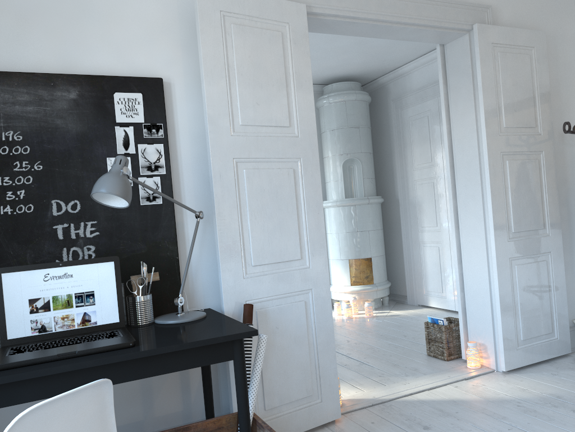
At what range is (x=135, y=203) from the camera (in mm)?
2385

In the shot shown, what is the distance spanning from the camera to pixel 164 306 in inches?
95.6

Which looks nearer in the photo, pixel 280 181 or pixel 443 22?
pixel 280 181

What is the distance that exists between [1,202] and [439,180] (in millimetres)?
4389

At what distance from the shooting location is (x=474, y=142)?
3420 millimetres

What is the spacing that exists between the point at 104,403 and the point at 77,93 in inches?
61.8

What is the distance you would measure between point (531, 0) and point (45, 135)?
3442 millimetres

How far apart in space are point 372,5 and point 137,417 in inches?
104

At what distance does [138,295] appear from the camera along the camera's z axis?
222 centimetres

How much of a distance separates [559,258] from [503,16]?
177 centimetres

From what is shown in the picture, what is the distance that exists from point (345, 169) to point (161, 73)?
3710 mm

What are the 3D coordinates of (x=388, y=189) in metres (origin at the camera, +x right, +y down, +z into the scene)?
(1.29, -0.46, 6.36)

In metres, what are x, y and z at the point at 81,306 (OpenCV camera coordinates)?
(-0.82, 0.32, 1.97)

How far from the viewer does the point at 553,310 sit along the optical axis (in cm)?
355

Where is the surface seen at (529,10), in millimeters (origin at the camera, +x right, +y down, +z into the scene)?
(1774, -1570, 3646)

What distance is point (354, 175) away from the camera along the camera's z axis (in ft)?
19.7

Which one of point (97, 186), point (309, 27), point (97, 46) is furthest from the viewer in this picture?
point (309, 27)

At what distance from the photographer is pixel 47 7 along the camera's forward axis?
230 cm

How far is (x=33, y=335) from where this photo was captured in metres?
1.90

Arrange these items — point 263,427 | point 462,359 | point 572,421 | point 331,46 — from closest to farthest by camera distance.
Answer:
point 263,427, point 572,421, point 462,359, point 331,46

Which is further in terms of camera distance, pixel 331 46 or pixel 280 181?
pixel 331 46

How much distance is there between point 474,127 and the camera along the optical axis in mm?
3409

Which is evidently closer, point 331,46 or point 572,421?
point 572,421
